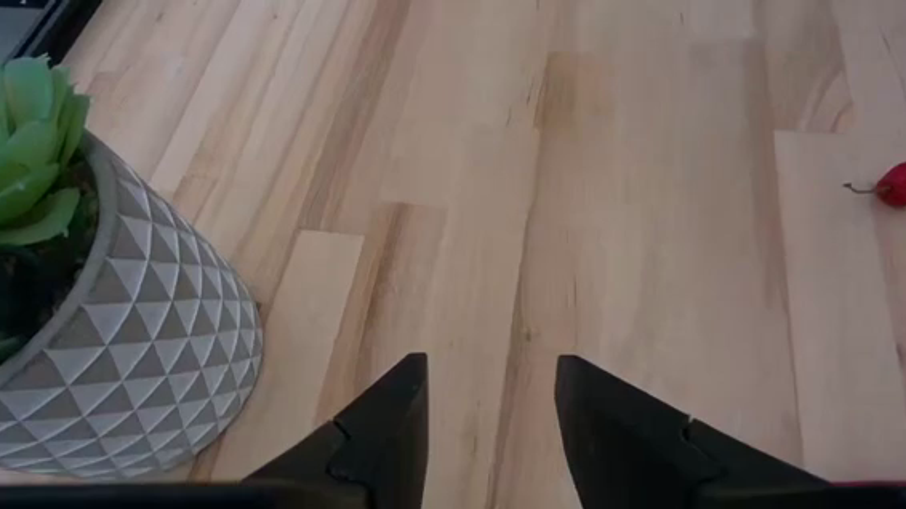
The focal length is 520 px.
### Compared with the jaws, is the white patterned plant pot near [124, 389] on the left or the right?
Left

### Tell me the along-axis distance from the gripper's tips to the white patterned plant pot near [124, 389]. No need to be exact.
Roughly 7 cm

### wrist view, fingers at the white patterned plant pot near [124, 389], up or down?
Down

